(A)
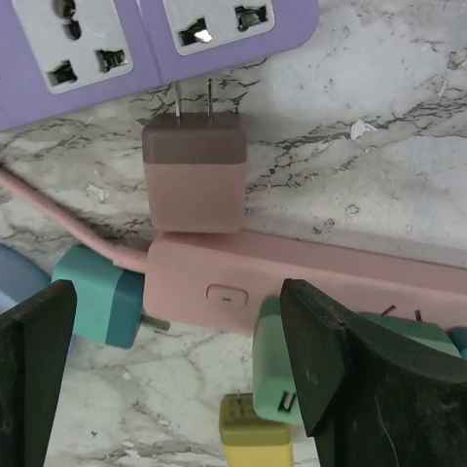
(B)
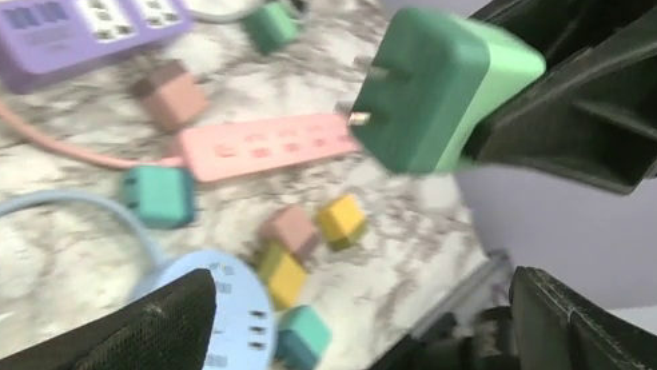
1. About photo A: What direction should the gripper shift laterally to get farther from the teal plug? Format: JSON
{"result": "right"}
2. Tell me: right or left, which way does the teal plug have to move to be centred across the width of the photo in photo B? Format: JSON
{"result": "left"}
